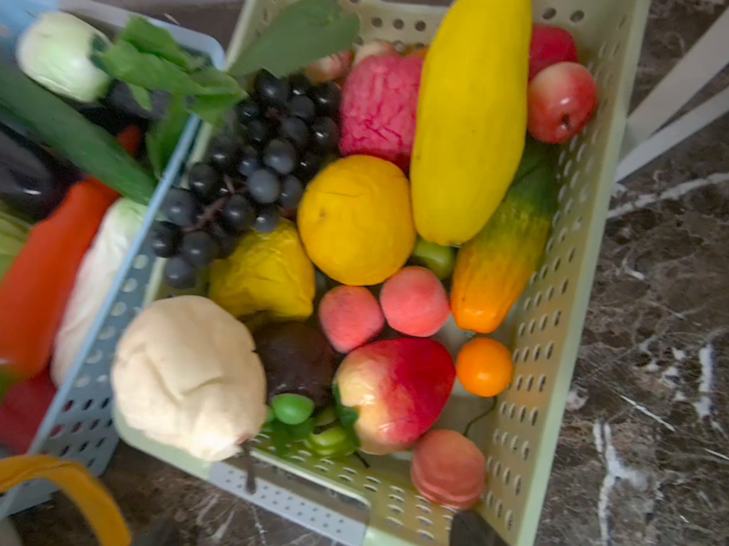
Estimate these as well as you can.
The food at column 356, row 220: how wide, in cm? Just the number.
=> 6.4
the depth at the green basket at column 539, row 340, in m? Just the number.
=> 0.199
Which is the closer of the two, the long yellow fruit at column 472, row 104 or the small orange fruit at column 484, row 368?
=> long yellow fruit
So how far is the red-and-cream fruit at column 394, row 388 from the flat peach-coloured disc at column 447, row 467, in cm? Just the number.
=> 4.8
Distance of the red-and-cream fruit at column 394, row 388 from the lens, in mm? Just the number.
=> 213
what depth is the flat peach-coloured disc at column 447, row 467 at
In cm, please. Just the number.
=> 21.0
